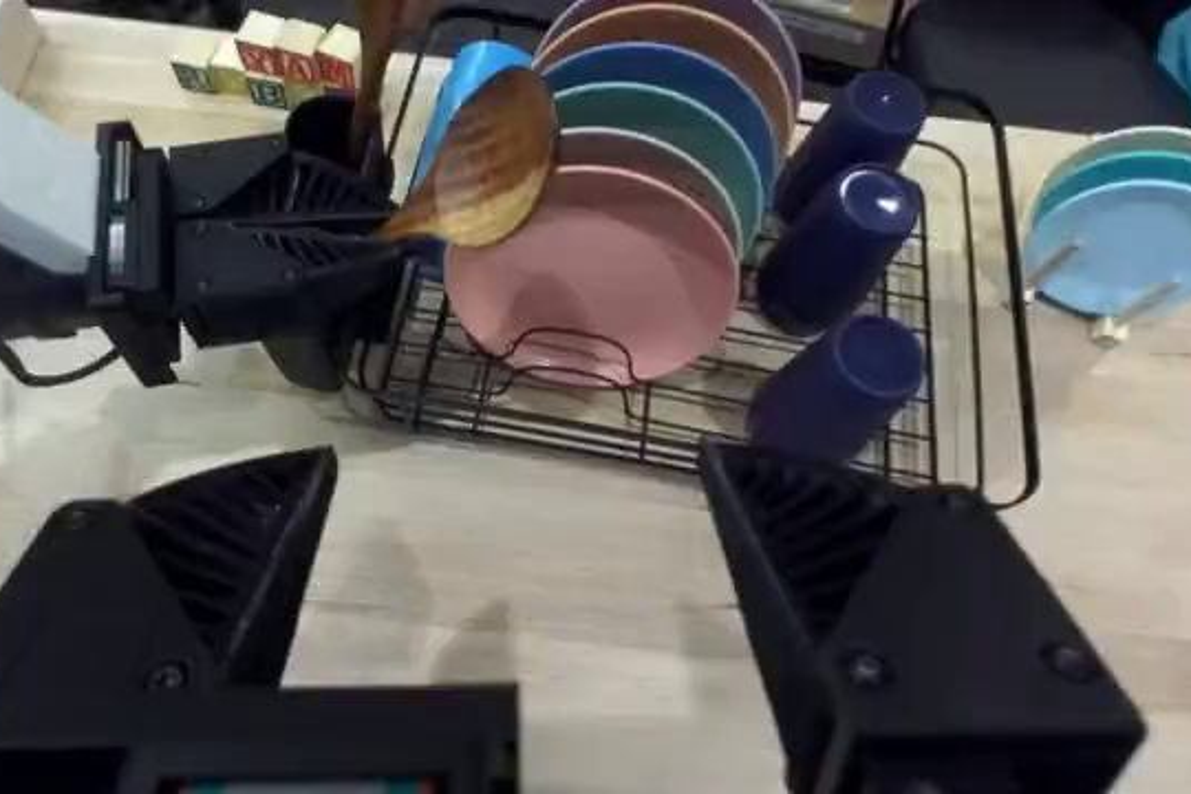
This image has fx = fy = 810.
- the spoon at column 477, row 162 width across (inches): 2.9
- the rack at column 676, row 420 camera distance (inches): 21.6
